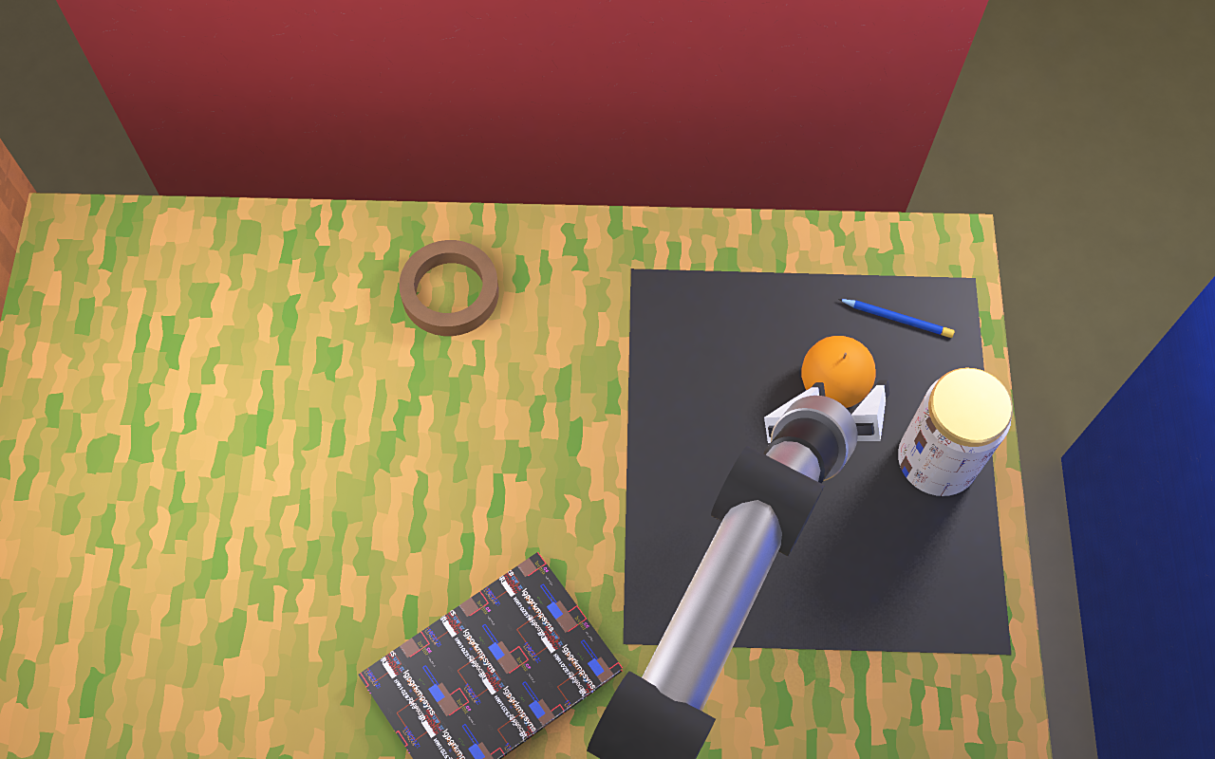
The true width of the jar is 0.08 metres.
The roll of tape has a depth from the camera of 1.56 metres.
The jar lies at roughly 1.34 metres from the camera.
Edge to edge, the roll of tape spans 0.11 metres.
